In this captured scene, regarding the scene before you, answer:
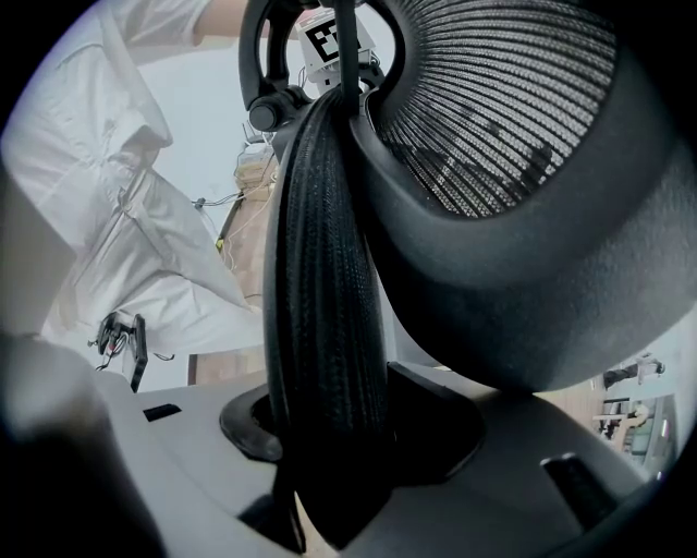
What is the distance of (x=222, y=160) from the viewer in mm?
998

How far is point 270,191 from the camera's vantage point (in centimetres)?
125.7

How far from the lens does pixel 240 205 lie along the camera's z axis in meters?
1.295

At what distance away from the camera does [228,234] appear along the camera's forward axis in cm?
120.0

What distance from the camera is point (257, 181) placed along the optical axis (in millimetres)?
1217

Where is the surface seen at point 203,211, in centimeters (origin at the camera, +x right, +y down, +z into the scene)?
(-110.1, -49.8, 94.3)

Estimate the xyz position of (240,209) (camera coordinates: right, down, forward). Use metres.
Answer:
(-1.004, -0.627, 1.282)

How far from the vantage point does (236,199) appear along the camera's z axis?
48.21 inches

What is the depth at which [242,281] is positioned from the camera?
1.066m

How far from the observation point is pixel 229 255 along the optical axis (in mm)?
1134

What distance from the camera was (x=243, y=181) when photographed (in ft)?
3.949
